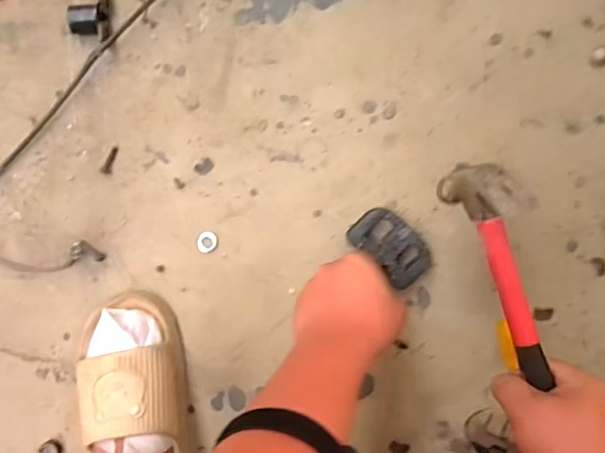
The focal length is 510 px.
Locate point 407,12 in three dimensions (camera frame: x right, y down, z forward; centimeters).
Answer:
(10.9, -22.6, 59.8)

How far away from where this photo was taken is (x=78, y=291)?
57.1 cm

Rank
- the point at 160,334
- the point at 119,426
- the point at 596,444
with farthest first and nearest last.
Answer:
the point at 160,334 > the point at 119,426 > the point at 596,444

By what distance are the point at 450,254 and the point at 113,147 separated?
0.399 metres

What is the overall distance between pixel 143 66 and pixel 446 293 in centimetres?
42.6

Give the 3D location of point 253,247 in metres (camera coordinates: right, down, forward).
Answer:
(-0.057, 0.025, 0.580)

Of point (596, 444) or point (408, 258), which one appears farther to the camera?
point (408, 258)

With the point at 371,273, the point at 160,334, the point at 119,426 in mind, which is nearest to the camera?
the point at 371,273

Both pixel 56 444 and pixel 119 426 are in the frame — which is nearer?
pixel 119 426

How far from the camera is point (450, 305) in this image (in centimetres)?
58.3

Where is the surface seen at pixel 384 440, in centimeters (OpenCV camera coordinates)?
(9.2, 24.4, 57.1)

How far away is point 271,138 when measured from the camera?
1.922ft

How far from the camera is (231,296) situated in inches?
22.69

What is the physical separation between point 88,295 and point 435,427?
1.399 ft

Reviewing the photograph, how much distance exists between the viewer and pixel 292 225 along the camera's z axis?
58.0 cm

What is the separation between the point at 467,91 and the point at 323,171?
17.2 cm

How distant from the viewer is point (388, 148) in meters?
0.587

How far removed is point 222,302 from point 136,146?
0.206 meters

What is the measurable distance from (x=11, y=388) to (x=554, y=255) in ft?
2.098

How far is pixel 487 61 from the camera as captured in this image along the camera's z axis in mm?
595

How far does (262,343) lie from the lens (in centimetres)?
57.1

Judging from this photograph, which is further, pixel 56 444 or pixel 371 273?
pixel 56 444

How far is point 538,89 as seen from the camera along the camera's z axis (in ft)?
1.943
